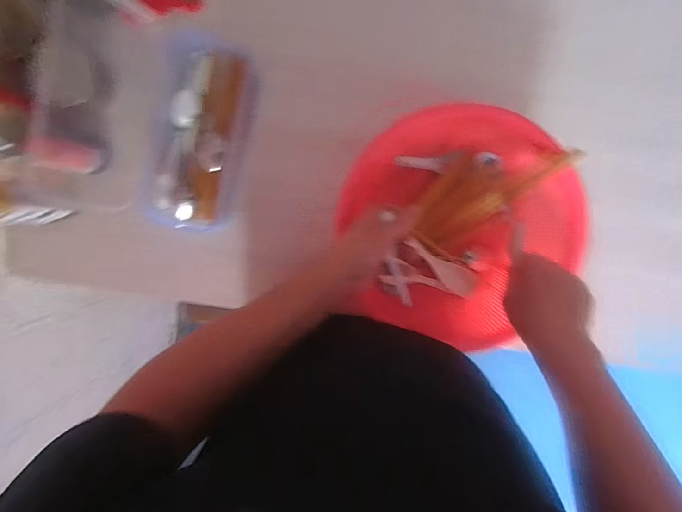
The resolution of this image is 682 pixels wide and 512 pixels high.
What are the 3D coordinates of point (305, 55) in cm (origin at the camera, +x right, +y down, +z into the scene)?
(-6.3, -35.7, 62.2)

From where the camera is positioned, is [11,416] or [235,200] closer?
[235,200]

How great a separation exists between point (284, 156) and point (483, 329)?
17.64 inches

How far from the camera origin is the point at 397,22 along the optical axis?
0.63m

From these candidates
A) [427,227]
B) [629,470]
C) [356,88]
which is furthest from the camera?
[356,88]

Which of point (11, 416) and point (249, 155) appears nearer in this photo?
point (249, 155)

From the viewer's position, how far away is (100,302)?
825 mm

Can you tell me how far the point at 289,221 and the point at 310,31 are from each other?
335 mm

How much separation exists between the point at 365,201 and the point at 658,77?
1.777ft

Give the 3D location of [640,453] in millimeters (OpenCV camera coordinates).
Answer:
(274, 181, 320)

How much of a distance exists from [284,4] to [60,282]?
2.235 feet

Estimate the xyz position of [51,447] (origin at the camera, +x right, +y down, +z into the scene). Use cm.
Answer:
(-22.7, 15.0, 27.4)

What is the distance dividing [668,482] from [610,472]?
4.3 cm

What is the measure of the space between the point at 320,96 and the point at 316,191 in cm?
17.6

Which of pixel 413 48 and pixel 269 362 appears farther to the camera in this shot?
pixel 413 48

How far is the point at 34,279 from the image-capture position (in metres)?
0.65

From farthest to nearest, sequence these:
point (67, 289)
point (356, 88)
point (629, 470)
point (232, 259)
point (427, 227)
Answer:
point (67, 289)
point (356, 88)
point (232, 259)
point (427, 227)
point (629, 470)

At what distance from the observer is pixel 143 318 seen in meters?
0.96

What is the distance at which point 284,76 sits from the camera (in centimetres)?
62.0

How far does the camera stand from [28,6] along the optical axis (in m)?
0.48

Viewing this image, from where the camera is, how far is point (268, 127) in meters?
0.62

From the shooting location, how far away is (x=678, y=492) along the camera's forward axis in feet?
0.98

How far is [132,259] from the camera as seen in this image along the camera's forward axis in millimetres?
890
